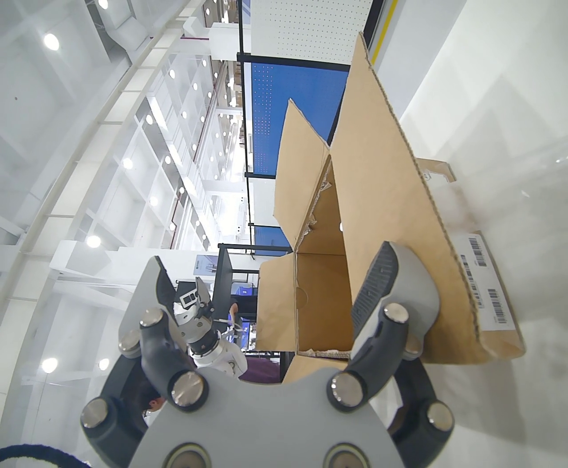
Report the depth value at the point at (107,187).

Approximately 356.1 cm.

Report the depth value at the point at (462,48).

Approximately 24.6 cm.

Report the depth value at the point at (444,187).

Approximately 25.1 cm.

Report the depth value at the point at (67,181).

Approximately 299.7 cm.

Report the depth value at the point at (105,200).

Approximately 357.8 cm.

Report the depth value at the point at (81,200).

Approximately 291.2 cm.

